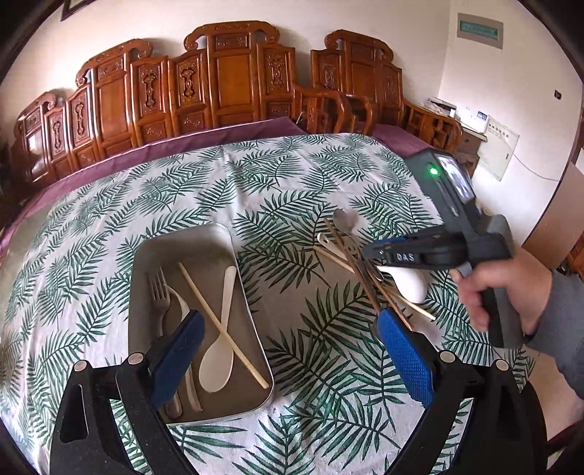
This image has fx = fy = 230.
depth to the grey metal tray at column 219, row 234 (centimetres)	26.1
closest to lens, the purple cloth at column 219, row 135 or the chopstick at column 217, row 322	chopstick
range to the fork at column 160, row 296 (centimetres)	23.8
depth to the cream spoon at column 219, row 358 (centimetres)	19.3
